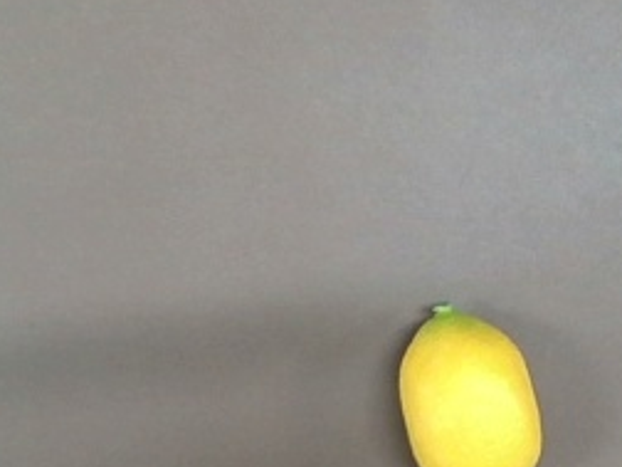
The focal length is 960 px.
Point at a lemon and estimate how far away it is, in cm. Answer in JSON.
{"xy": [467, 396], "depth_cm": 39.9}
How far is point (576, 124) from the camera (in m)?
0.44
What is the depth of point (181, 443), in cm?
47.7
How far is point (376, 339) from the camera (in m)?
0.47
